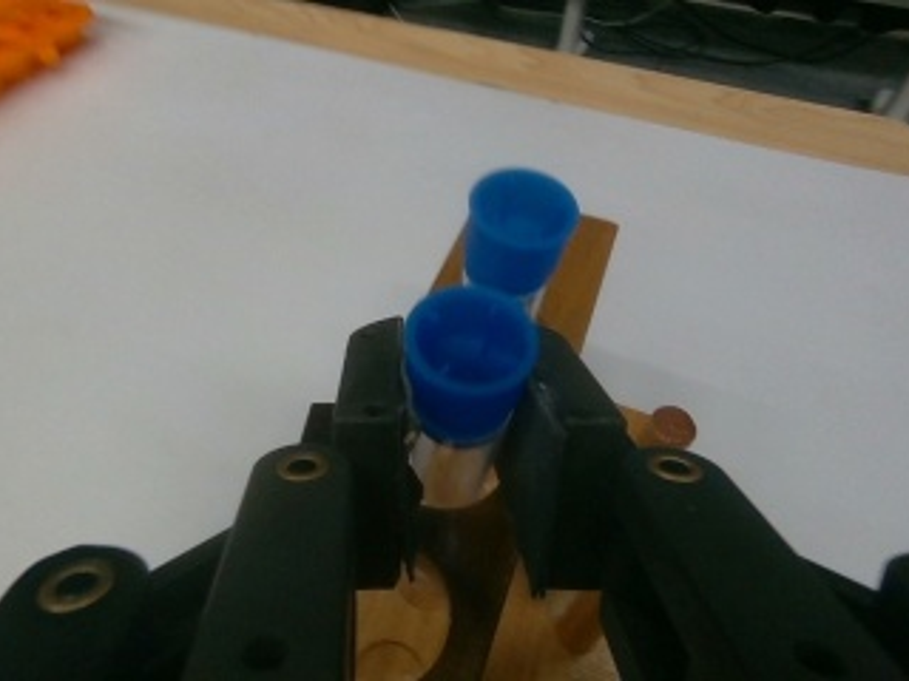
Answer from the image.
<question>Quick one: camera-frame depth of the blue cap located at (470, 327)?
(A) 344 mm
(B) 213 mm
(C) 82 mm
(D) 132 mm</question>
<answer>(C) 82 mm</answer>
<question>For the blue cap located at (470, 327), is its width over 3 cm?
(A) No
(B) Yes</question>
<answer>(A) No</answer>
